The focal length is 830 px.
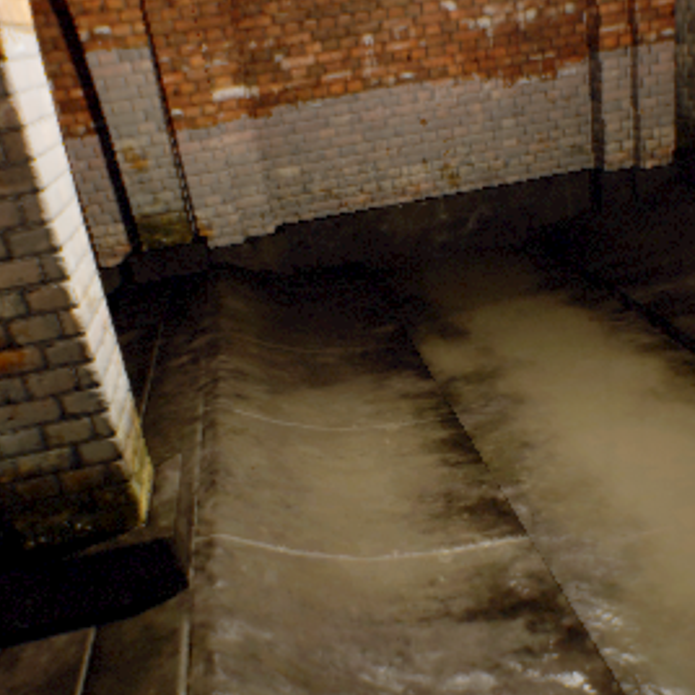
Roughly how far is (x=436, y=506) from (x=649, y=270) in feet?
11.4

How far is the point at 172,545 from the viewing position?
2926 mm

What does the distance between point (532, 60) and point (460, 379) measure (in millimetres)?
3798

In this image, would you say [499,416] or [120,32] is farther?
[120,32]

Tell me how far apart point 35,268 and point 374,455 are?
216 cm

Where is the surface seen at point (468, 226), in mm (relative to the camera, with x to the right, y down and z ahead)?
(1209, -1157, 8041)

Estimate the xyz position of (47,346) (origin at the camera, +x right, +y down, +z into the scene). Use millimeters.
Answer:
(-945, 3, 2737)

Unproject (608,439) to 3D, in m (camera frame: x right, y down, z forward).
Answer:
(1.42, 0.50, 4.37)

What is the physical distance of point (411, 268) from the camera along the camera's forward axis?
7.96m

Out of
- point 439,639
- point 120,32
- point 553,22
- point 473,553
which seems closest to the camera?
point 439,639

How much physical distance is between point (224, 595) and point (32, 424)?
0.88 m

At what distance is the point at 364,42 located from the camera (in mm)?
7448

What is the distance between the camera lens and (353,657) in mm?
2832

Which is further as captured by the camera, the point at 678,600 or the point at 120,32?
the point at 120,32

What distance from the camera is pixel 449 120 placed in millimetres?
7767

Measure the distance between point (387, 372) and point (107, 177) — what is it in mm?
3289

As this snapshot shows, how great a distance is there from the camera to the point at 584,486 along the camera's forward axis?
399 cm

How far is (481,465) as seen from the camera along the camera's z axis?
4.11 m

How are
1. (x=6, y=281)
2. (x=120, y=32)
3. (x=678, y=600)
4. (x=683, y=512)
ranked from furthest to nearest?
(x=120, y=32)
(x=683, y=512)
(x=678, y=600)
(x=6, y=281)

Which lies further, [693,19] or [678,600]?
[693,19]

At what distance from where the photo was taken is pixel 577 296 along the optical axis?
21.3 ft

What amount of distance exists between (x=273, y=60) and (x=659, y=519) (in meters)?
5.40

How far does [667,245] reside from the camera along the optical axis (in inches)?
263
